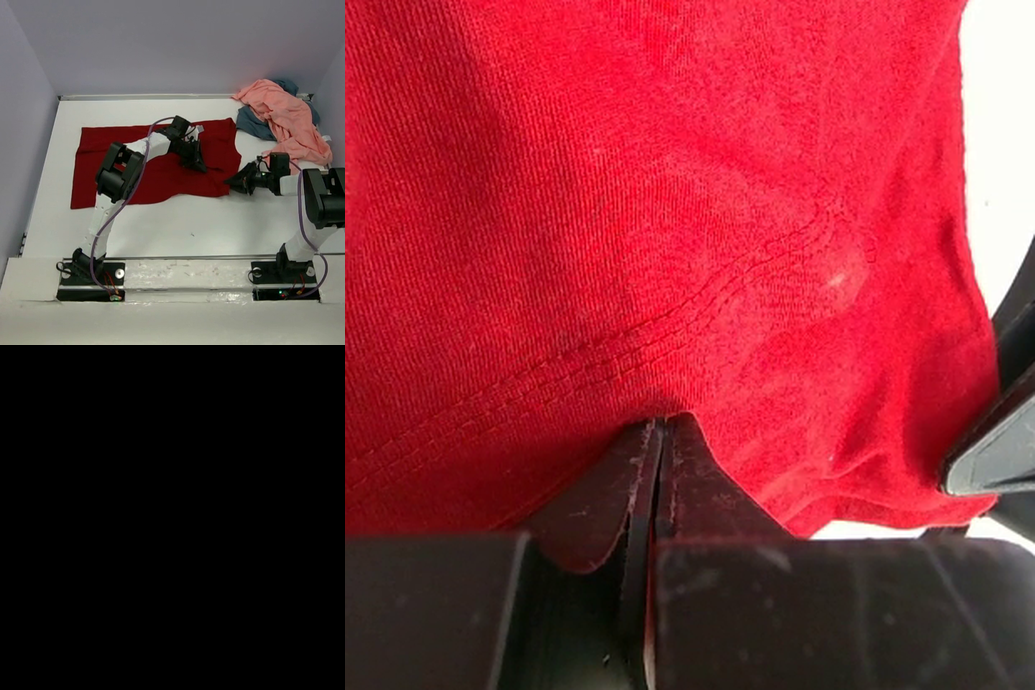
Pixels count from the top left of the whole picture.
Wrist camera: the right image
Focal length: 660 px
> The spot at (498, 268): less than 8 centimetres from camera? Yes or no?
no
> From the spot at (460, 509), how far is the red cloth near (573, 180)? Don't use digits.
six centimetres
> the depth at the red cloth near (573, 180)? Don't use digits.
eleven centimetres
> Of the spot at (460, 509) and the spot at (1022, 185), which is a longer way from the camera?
the spot at (1022, 185)
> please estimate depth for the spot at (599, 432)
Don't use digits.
thirteen centimetres
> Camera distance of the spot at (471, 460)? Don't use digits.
eleven centimetres
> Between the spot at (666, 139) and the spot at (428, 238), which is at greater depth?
the spot at (666, 139)
